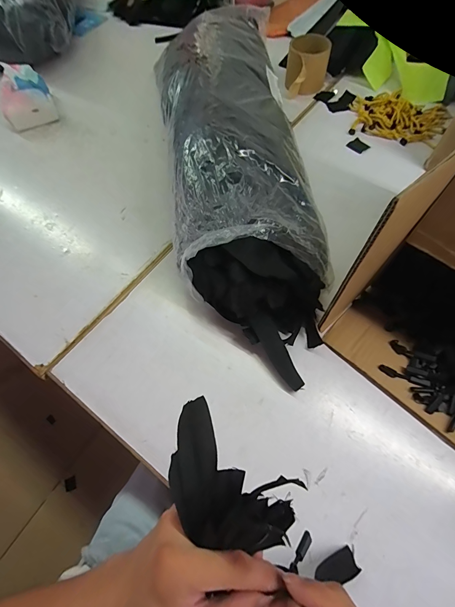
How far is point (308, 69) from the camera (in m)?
0.610
